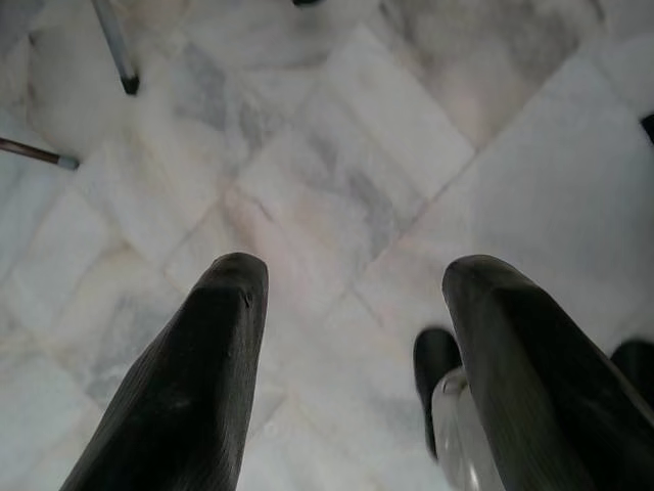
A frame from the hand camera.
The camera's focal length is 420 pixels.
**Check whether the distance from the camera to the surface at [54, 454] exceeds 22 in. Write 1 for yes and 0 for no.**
1

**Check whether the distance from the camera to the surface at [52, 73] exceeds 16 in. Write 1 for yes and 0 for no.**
1

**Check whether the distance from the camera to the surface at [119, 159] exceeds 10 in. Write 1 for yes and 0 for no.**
1

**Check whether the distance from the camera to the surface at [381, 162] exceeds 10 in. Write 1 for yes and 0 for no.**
1

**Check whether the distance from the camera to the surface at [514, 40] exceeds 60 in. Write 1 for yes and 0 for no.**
0

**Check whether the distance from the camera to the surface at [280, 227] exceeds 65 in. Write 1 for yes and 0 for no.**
0

